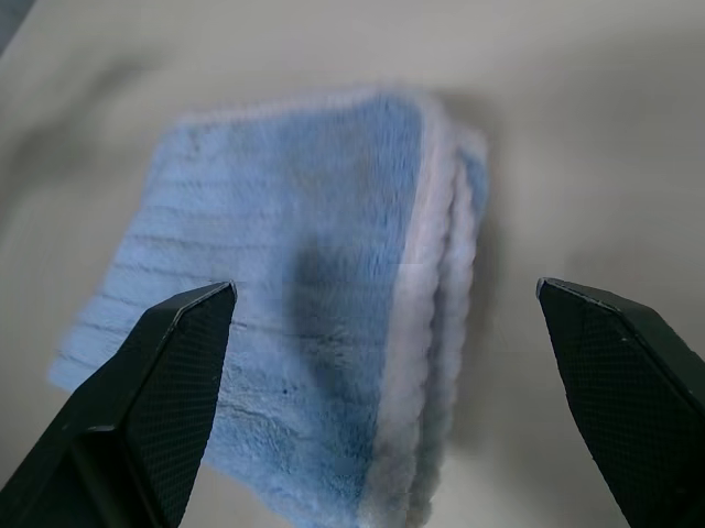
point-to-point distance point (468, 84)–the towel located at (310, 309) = 3.5 inches
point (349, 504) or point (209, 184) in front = point (349, 504)
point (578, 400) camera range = 3.3 inches
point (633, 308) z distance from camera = 2.9 inches
